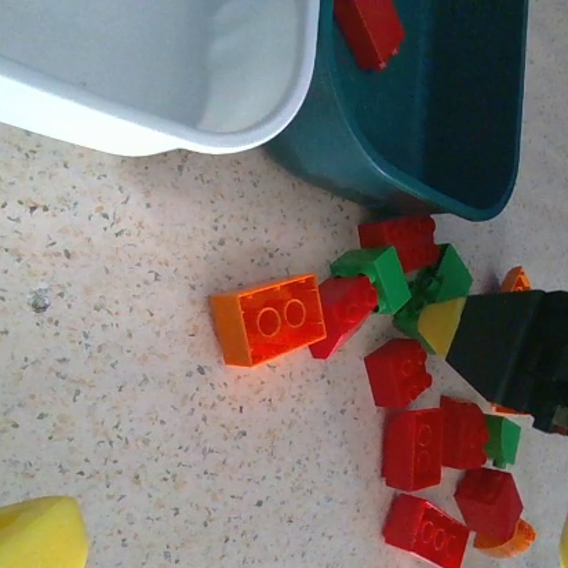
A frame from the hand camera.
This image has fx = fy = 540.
Which object is more distant from the gripper's fingertips, the orange brick at pixel column 269, row 320 or the dark teal tray at pixel column 417, row 137? -> dark teal tray
Is the white plastic tray at pixel column 119, row 76 found to the left or right of the dark teal tray at pixel column 417, row 137 in this wrist-cam image? -> left
For the orange brick at pixel column 269, row 320 to reach the white plastic tray at pixel column 119, row 76, which vertical direction in the image does it need to move? -> up
